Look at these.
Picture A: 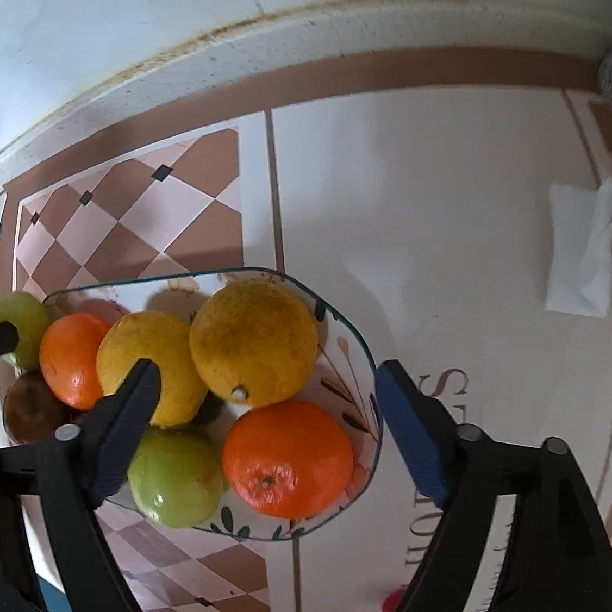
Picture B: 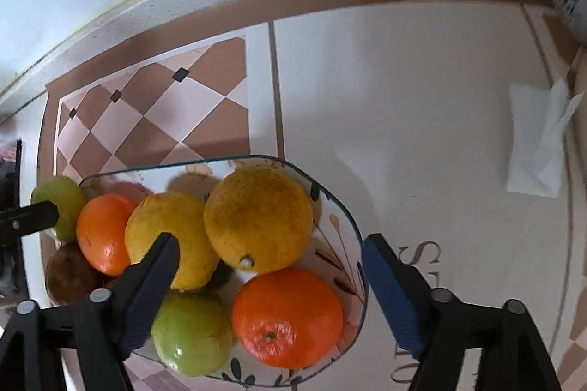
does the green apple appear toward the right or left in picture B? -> Left.
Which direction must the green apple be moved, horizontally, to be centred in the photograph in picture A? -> Right.
